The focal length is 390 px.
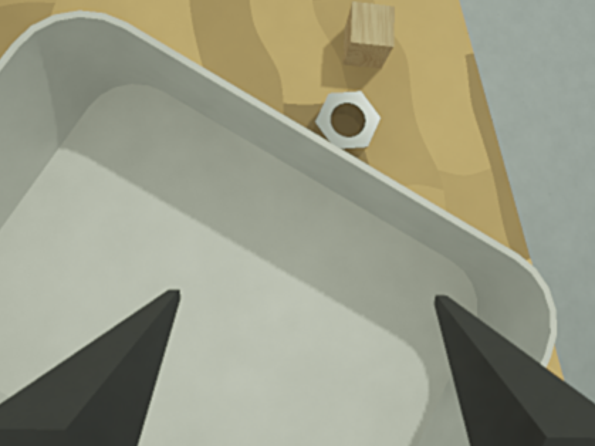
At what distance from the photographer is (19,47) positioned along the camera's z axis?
19.3cm

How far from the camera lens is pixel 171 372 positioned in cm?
25.0

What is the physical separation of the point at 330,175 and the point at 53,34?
0.164 m

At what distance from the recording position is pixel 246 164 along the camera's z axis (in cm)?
26.7

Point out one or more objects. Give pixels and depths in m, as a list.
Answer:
- nut [352, 110]: 0.268 m
- block [368, 34]: 0.255 m
- bin [252, 247]: 0.261 m

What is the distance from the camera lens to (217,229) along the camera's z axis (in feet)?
0.857

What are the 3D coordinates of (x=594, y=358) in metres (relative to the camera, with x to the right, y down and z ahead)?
(0.917, 0.419, 1.160)

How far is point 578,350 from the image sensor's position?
1.160 m

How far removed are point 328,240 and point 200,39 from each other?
171mm

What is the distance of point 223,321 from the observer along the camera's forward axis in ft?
0.836

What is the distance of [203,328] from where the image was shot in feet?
0.832

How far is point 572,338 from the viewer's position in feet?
3.815

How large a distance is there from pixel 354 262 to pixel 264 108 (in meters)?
0.122

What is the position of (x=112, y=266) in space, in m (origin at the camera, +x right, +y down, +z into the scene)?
(-0.119, 0.028, 0.254)

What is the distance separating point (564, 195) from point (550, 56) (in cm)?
47.7
